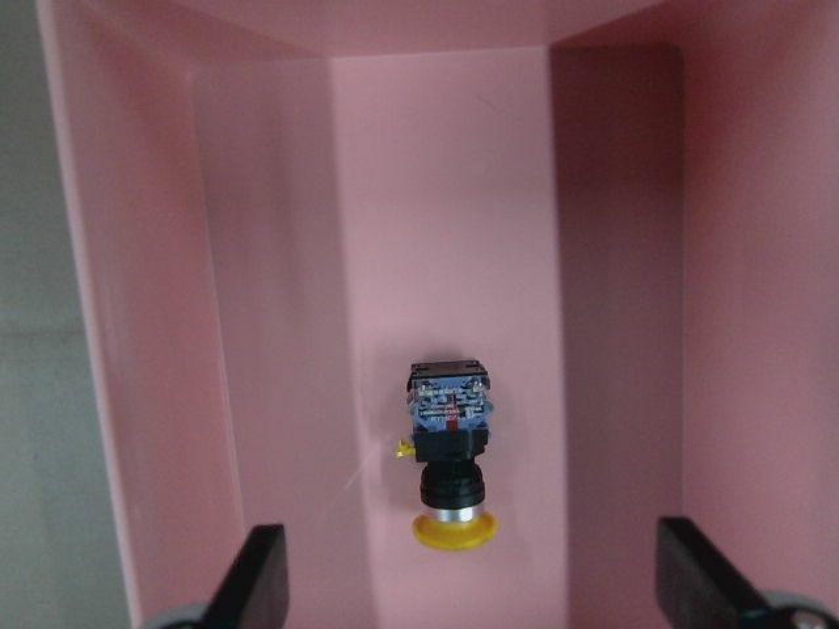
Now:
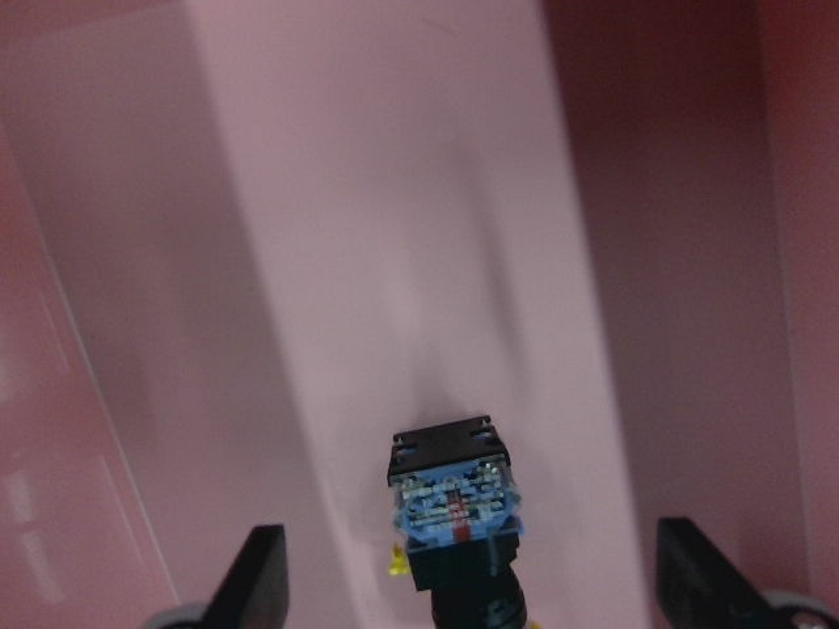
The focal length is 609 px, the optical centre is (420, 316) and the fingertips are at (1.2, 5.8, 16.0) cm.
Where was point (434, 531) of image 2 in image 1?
[434, 421]
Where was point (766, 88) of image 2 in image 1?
[685, 165]
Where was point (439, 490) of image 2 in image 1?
[443, 393]
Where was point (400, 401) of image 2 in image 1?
[420, 340]
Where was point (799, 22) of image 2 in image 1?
[707, 128]
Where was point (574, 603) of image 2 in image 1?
[516, 506]
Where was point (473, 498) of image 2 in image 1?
[463, 402]
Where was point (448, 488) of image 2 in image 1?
[449, 392]
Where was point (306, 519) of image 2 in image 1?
[340, 418]
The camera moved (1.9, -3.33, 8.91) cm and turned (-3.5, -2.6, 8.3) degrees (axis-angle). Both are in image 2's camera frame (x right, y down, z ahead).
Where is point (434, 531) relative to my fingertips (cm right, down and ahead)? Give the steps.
Same point in image 1: (434, 421)
Lens distortion: small
Corrected for the turn = (434, 421) rotated by (3.5, 2.6, -8.3) degrees = (474, 378)
Parallax in y = 378 − 531 = -153 px
Pixels from centre = 378 − 316 = 62 px
Depth = (focal length × move down − pixels from centre × move ahead) ÷ parallax = (609 × (-3.33) − 62 × 8.91) ÷ (-153) = (-2027.97 − 552.42) ÷ (-153) = -2580.39 ÷ (-153) = 16.9 cm
Right of the camera = (x − centre x) × depth ÷ focal length = (434 − 420) × 16.9 ÷ 609 = 0.4 cm
Down from the camera = (y − centre y) × depth ÷ focal length = (531 − 316) × 16.9 ÷ 609 = 6.0 cm
Offset = (right, down, depth) − fingertips = (0.4, 6.0, 16.9) − (1.2, 5.8, 16.0) = (-0.8, 0.2, 0.9) cm
Between the fingers? maybe
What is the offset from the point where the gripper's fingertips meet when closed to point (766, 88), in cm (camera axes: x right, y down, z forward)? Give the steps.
Same point in image 1: (685, 165)
Lens distortion: small
Corrected for the turn = (685, 165) rotated by (3.5, 2.6, -8.3) degrees = (695, 81)
Parallax in x = 695 − 766 = -71 px
Pixels from centre = 695 − 420 = 275 px
Depth = (focal length × move right − pixels from centre × move ahead) ÷ parallax = (609 × 1.9 − 275 × 8.91) ÷ (-71) = (1157.1 − 2450.25) ÷ (-71) = -1293.15 ÷ (-71) = 18.2 cm
Right of the camera = (x − centre x) × depth ÷ focal length = (766 − 420) × 18.2 ÷ 609 = 10.3 cm
Down from the camera = (y − centre y) × depth ÷ focal length = (88 − 316) × 18.2 ÷ 609 = -6.8 cm
Offset = (right, down, depth) − fingertips = (10.3, -6.8, 18.2) − (1.2, 5.8, 16.0) = (9.1, -12.6, 2.2) cm
Between the fingers? no
